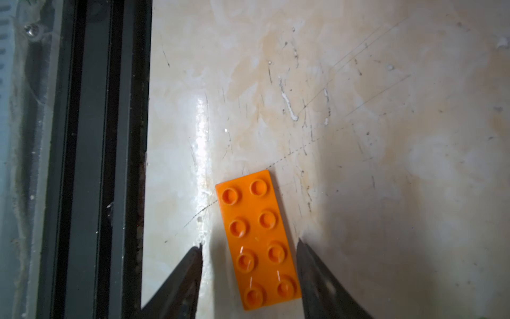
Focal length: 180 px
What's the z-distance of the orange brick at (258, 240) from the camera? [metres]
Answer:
0.095 metres
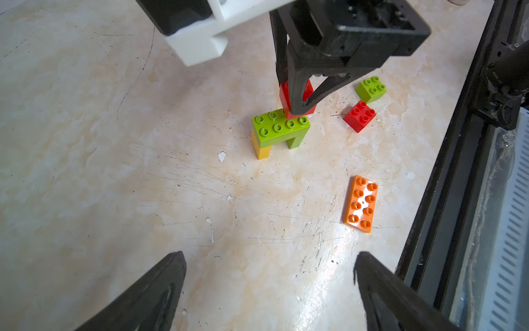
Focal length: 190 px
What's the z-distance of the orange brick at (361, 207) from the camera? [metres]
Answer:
0.235 metres
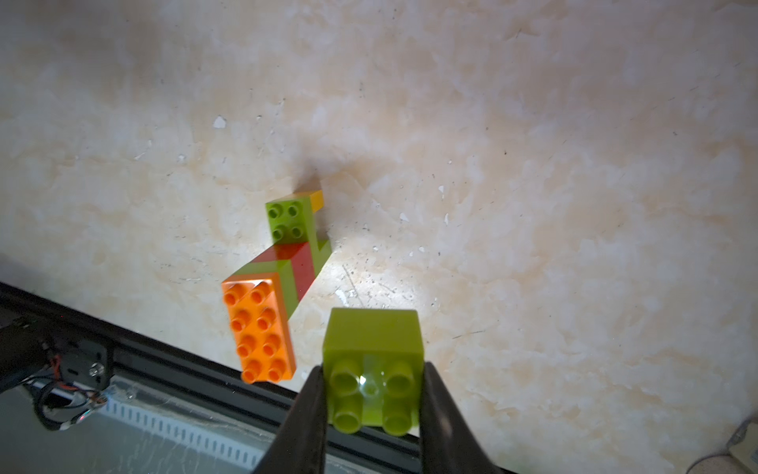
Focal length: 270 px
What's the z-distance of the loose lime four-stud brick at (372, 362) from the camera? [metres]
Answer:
0.083 metres
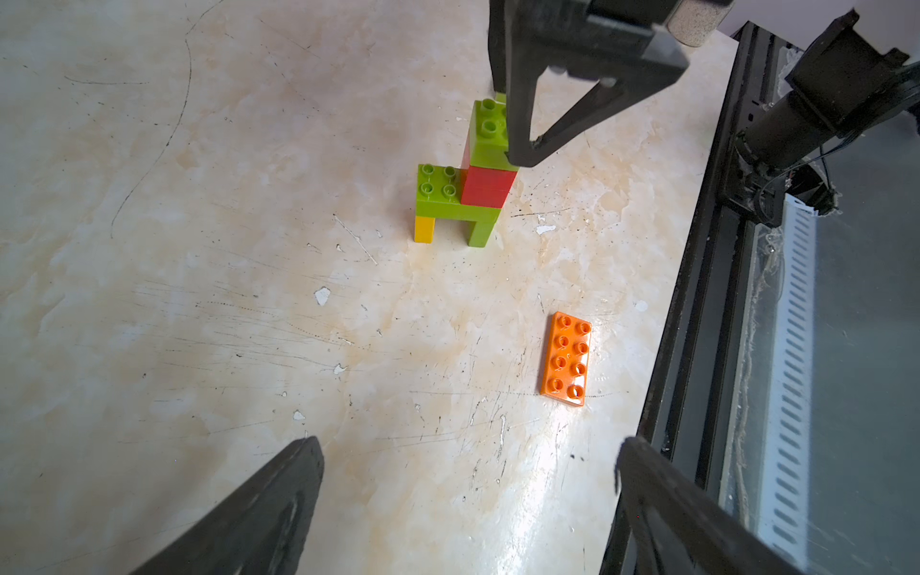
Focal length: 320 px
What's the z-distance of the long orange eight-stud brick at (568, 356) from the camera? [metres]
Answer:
0.252 metres
